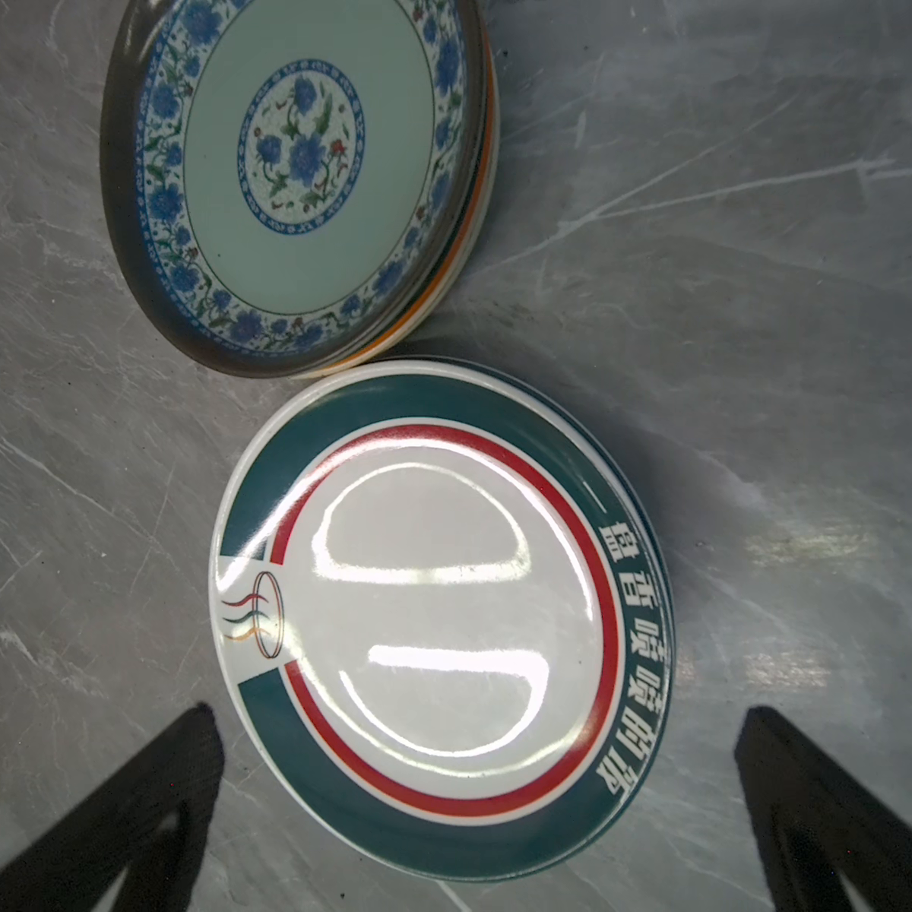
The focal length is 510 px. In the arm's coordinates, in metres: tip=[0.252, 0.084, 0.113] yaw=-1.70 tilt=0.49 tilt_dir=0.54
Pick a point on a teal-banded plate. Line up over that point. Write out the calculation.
Teal-banded plate: pixel (440, 596)
Where the gripper would land: (556, 584)
Gap right in the image ~ -0.041 m
Gap up in the image ~ -0.007 m
Image right, in the arm's axes = (cos(yaw), sin(yaw)) = (cos(-1.70), sin(-1.70)) = (-0.129, -0.992)
Image up, in the arm's axes = (-sin(yaw), cos(yaw)) = (0.992, -0.129)
Move = gap right * image right + gap up * image up = -0.041 * (-0.129, -0.992) + (-0.007) * (0.992, -0.129) = (-0.002, 0.042) m
New position = tip + move = (0.252, 0.084) + (-0.002, 0.042) = (0.250, 0.126) m
Length of the move = sqrt((-0.002)**2 + 0.042**2) = 0.042 m
Lined up already (within 0.02 m)? 0.042 >= 0.02, so no
